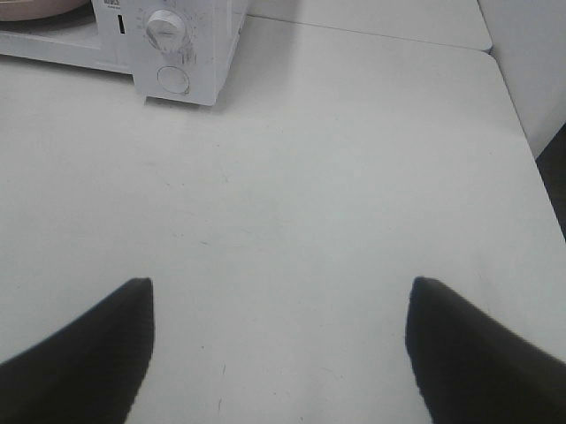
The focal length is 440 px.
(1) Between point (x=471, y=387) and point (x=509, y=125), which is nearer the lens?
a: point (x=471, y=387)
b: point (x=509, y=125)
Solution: a
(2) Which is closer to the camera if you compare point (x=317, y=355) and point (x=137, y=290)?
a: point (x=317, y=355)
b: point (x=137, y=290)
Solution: b
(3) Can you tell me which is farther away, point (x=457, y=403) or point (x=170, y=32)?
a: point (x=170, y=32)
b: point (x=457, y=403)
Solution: a
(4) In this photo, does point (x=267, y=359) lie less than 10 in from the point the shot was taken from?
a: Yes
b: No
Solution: b
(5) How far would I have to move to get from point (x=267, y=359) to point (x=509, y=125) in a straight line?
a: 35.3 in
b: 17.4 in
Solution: b
